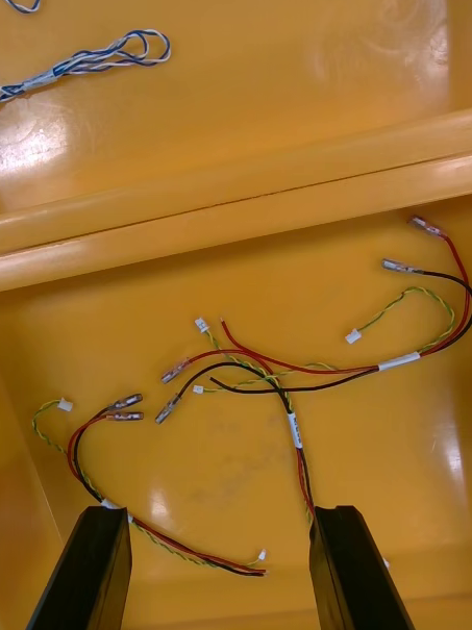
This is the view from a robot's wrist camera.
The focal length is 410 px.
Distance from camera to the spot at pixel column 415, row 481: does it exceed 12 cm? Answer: Yes
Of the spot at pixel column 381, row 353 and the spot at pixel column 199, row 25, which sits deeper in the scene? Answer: The spot at pixel column 381, row 353
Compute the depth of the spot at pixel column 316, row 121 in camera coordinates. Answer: About 21.3 cm
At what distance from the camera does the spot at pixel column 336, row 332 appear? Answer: About 24.0 cm
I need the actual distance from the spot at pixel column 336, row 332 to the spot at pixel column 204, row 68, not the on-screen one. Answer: About 15.7 cm
